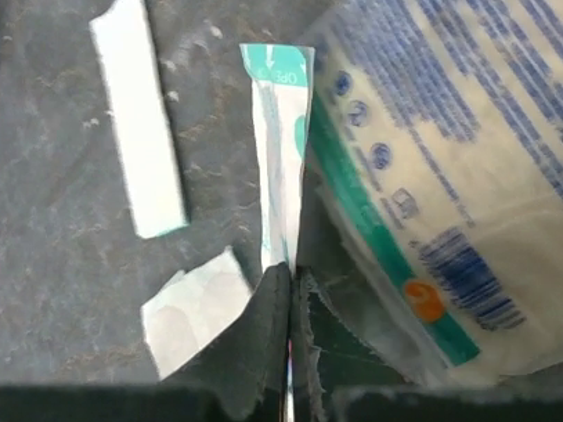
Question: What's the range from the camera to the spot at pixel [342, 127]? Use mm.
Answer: Roughly 133 mm from the viewpoint.

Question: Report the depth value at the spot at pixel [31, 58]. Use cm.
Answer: The depth is 29.4 cm.

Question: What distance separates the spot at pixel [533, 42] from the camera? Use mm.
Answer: 102 mm.

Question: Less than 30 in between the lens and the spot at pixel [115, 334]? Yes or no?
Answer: yes

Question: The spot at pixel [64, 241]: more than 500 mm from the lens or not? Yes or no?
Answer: no

